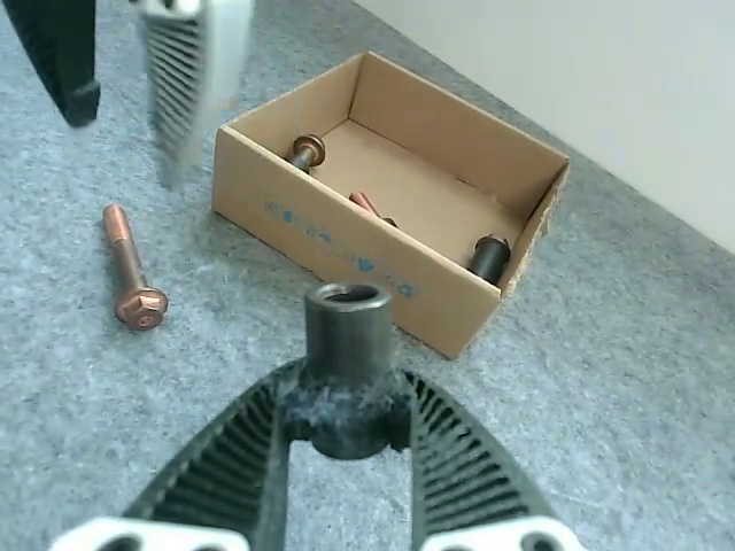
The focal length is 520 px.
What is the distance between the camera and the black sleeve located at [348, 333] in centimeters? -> 10.3 centimetres from the camera.
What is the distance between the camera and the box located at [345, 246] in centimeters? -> 24.2 centimetres from the camera.
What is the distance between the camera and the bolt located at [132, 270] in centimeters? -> 22.9 centimetres from the camera.
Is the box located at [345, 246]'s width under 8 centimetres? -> No
